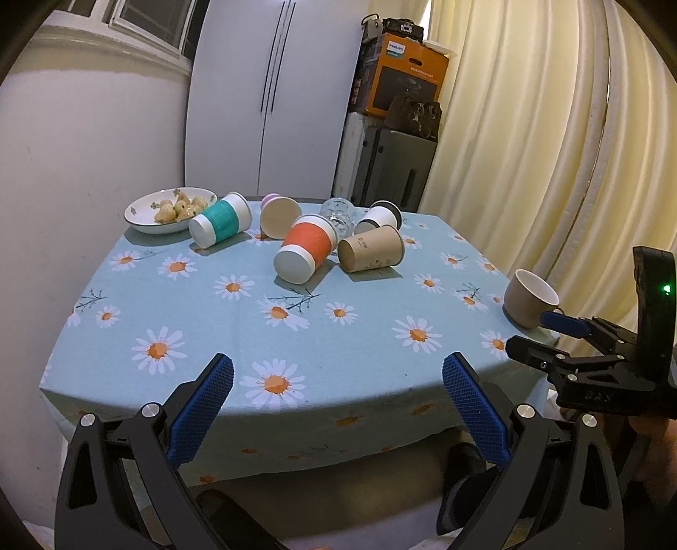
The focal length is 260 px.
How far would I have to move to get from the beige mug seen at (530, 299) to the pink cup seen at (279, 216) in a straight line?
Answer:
Around 0.440 meters, point to point.
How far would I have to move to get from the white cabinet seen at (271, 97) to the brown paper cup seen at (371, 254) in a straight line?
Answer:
Around 1.459 meters, point to point.
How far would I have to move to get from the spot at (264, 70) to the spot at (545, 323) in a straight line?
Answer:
Around 1.726 meters, point to point.
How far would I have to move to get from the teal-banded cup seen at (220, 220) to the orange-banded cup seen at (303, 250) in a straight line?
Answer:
Around 0.158 meters, point to point.
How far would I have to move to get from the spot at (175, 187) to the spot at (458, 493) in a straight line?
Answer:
Around 1.882 meters, point to point.
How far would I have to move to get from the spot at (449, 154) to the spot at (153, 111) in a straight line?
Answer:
Around 1.482 meters, point to point.
